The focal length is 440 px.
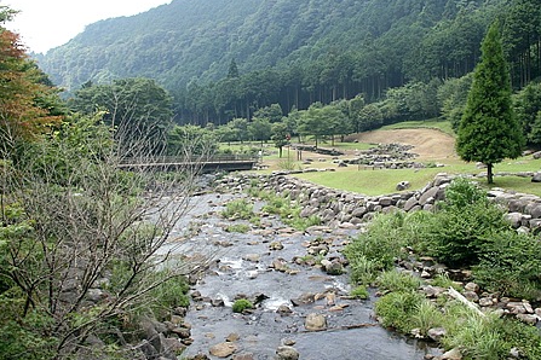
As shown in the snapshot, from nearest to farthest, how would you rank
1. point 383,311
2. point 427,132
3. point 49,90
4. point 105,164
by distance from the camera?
point 105,164, point 383,311, point 49,90, point 427,132

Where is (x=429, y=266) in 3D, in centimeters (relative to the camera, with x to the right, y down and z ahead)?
(458, 249, 1256)

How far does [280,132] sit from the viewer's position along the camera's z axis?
56.1 meters

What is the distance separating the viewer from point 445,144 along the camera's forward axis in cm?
4837

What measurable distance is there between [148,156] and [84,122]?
960 cm

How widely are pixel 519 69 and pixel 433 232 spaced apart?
151 feet

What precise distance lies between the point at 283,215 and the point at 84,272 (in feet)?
58.1

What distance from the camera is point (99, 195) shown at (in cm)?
561

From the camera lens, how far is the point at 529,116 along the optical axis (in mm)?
33909

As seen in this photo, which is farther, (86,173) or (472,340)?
(472,340)

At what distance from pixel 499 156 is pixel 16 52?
16.6 meters

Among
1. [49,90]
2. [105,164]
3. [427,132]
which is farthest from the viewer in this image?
[427,132]

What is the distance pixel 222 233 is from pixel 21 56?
1025cm

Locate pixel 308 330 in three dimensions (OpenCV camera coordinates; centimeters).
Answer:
(82, 323, 955)

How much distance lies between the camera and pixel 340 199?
22.1m

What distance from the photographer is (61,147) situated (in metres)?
8.50

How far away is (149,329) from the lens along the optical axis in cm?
818

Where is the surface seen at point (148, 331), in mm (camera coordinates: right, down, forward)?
(-2185, 2718, 8071)

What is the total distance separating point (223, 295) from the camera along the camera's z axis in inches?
467

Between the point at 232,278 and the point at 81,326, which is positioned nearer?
the point at 81,326

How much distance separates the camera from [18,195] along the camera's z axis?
242 inches

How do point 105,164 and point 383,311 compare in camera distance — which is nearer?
point 105,164

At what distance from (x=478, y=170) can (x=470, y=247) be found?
29.6ft
